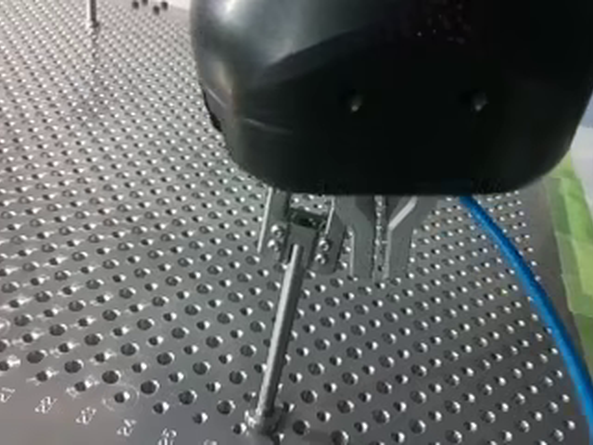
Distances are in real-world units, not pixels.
the spot at pixel (517, 421) → the spot at pixel (125, 30) length:
63 cm.
the upright post at (280, 325) → the spot at pixel (260, 316) length:
10 cm.
the spot at pixel (162, 217) → the spot at pixel (469, 312) length:
23 cm.
the spot at pixel (34, 32) → the spot at pixel (6, 114) length:
20 cm.
larger camera distance the upright post at (280, 325) or the spot at pixel (517, 421):
The spot at pixel (517, 421).
the spot at pixel (125, 30) depth:
72 cm.
